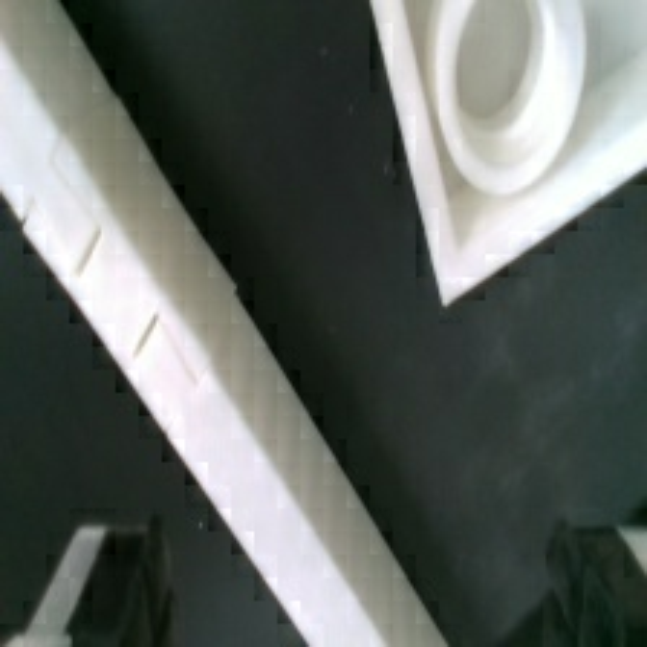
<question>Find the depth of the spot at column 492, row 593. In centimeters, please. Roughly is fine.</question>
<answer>Around 18 centimeters.</answer>
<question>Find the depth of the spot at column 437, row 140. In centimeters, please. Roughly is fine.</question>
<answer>Around 13 centimeters.</answer>
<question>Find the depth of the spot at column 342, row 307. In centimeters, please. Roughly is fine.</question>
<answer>Around 15 centimeters.</answer>
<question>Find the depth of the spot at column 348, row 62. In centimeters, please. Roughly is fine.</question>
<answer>Around 14 centimeters.</answer>
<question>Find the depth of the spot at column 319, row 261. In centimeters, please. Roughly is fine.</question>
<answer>Around 15 centimeters.</answer>
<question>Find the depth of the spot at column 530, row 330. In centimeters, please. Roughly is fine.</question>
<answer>Around 15 centimeters.</answer>
